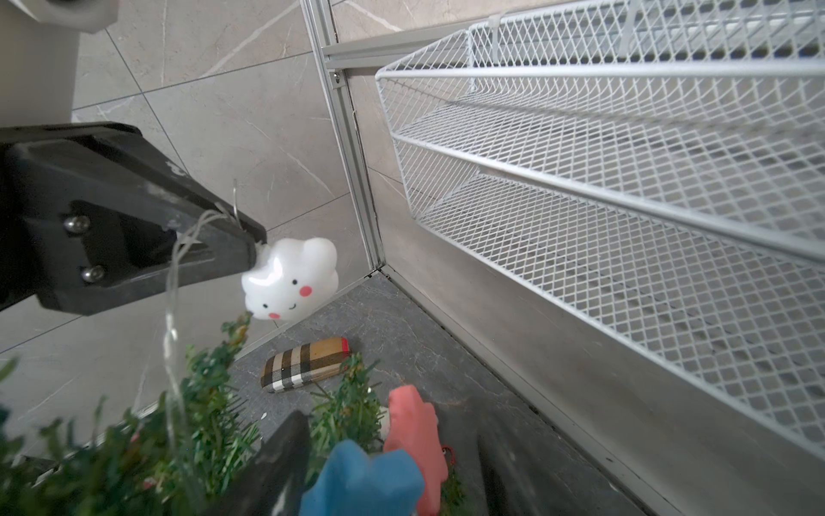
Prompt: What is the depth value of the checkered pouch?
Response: 19.2 in.

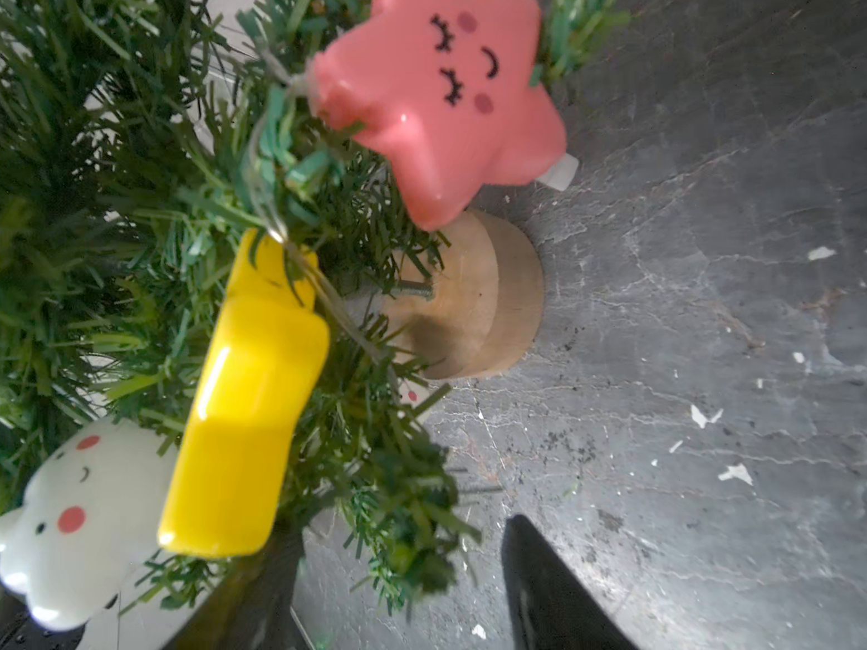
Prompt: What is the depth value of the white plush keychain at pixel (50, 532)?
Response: 5.7 in.

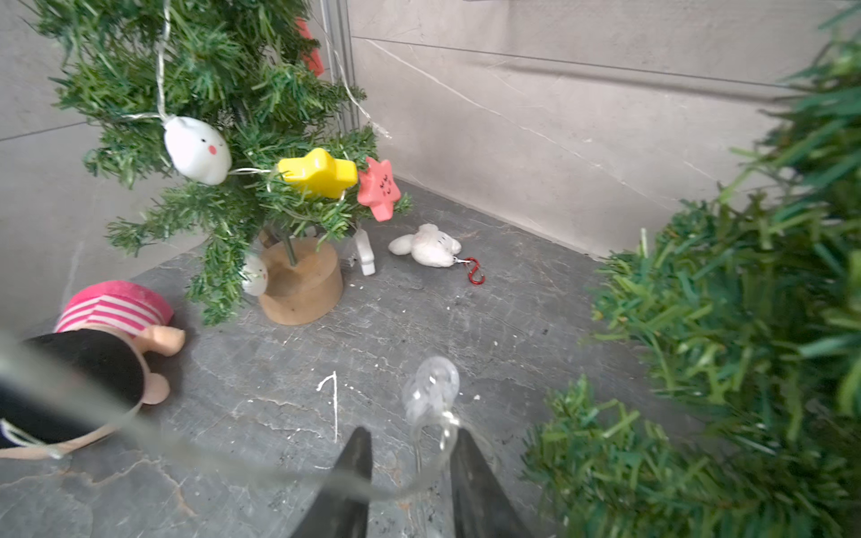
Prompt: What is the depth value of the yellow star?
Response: 8.6 in.

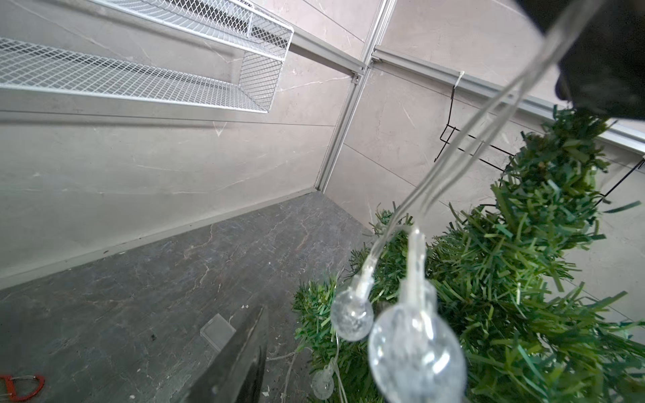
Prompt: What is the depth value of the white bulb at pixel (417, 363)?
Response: 2.5 in.

